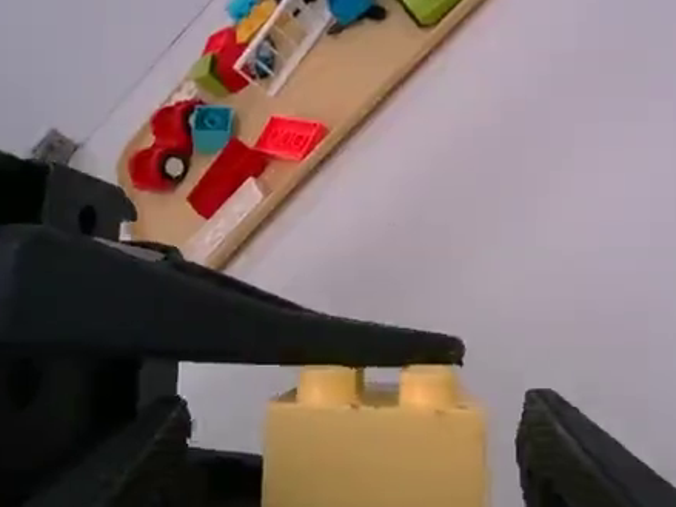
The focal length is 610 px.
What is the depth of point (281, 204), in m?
0.445
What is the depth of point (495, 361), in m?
0.283
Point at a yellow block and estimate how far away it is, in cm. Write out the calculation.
Pixel: (376, 476)
Endpoints: (262, 459), (487, 459)
Size in the image = 487 - 262 = 225 px
Physical size ~ 3.3 cm
Distance from the camera = focal length * physical size / size in the image = 610 * 3.3 / 225 = 8.9 cm
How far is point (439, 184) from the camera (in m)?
0.358
